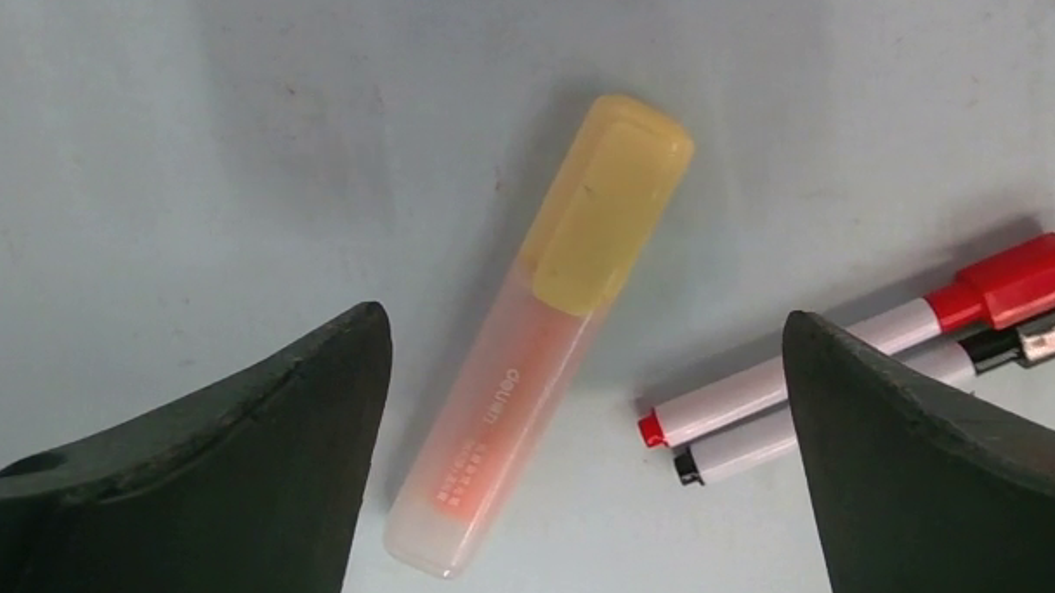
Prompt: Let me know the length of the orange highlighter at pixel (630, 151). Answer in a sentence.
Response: The longest visible dimension of the orange highlighter at pixel (630, 151) is 11.9 cm.

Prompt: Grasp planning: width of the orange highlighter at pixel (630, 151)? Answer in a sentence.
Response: The true width of the orange highlighter at pixel (630, 151) is 2.3 cm.

